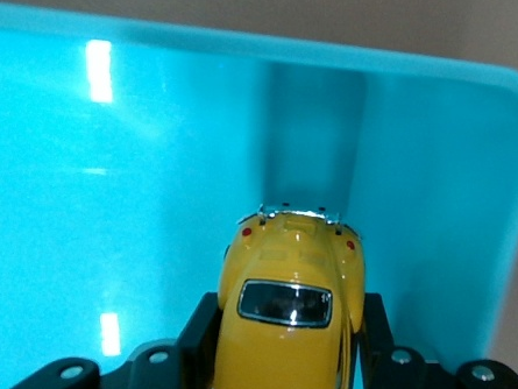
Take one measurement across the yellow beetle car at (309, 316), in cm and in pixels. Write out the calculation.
Actual span ≈ 4.0 cm
Edges: (223, 311), (361, 319)
Span in the image = √((361 - 223)² + (319 - 311)²) = 138 px
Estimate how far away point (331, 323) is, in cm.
12.0
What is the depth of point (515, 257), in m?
0.220
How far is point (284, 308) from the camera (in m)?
0.119
